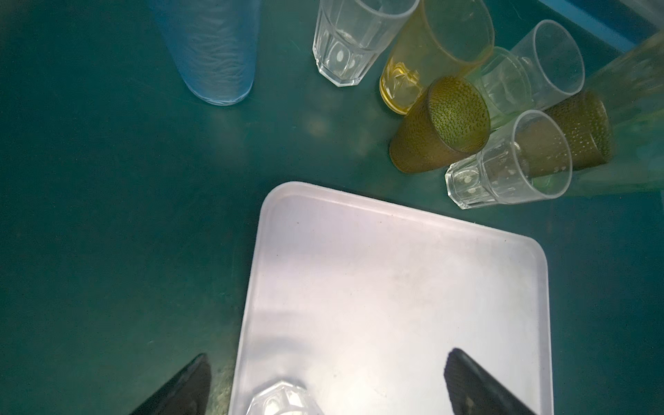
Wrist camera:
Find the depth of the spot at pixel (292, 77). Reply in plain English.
Along the camera's viewing axis, the spot at pixel (292, 77) is 9.8 inches out.
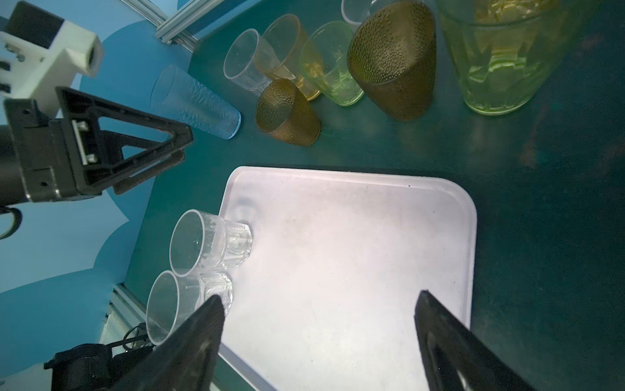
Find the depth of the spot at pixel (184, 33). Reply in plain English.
Along the camera's viewing axis, the spot at pixel (184, 33) is 26.6 inches out.
